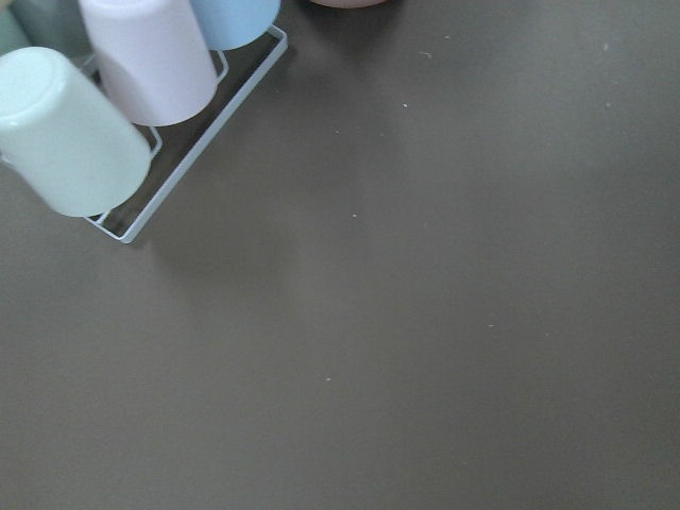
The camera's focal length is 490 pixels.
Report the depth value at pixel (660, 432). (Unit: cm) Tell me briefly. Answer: The camera is separated from pixel (660, 432) by 37.8 centimetres.
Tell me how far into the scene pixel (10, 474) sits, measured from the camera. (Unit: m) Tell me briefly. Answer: The camera sees pixel (10, 474) at a depth of 0.363 metres.
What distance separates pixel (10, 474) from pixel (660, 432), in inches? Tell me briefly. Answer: The actual distance between pixel (10, 474) and pixel (660, 432) is close to 19.4 inches.
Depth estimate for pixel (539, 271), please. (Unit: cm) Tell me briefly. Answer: Relative to the camera, pixel (539, 271) sits at a depth of 40.5 centimetres.
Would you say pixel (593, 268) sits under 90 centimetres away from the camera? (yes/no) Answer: Yes.
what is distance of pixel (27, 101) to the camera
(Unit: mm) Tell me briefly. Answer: From where the picture was taken, pixel (27, 101) is about 257 millimetres away.
